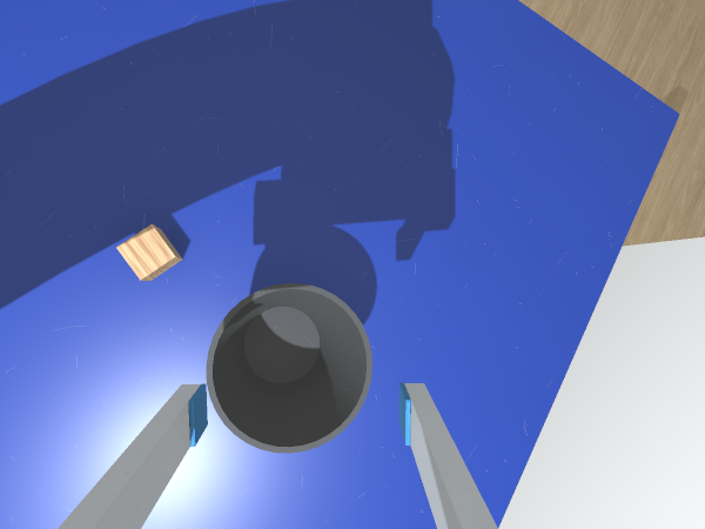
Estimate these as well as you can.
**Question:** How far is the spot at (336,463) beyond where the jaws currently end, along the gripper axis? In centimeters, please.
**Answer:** approximately 12.3 centimeters

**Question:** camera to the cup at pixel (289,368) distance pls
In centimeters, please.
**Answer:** approximately 28.4 centimeters

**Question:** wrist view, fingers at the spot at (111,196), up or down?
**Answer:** up

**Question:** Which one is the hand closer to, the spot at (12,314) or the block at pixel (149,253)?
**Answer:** the block at pixel (149,253)

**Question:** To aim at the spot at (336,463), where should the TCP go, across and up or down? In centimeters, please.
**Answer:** right: 1.4 centimeters, down: 10.4 centimeters

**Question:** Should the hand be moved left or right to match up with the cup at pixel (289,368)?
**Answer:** left

